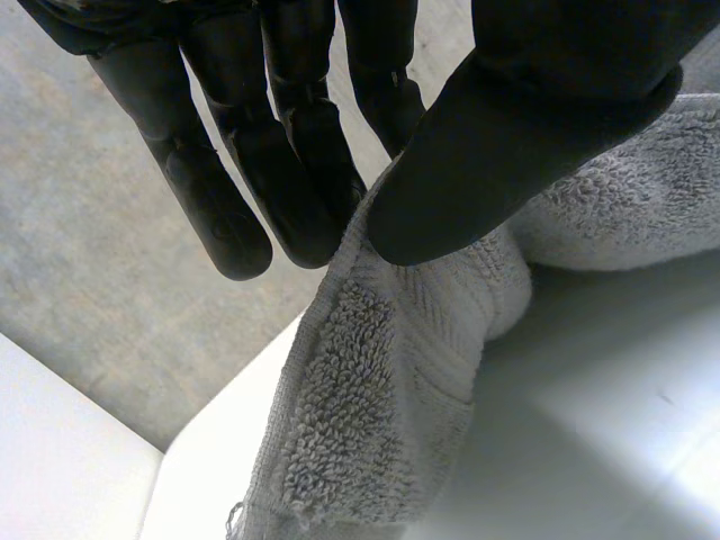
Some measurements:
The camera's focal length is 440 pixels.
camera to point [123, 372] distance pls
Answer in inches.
24.8 in.

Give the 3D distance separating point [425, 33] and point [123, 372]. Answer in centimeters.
67.0 cm.

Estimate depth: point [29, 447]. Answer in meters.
0.469 m.

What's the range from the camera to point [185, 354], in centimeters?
64.9 cm.

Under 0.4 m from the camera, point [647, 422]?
Yes.

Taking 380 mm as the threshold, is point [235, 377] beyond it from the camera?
Yes.

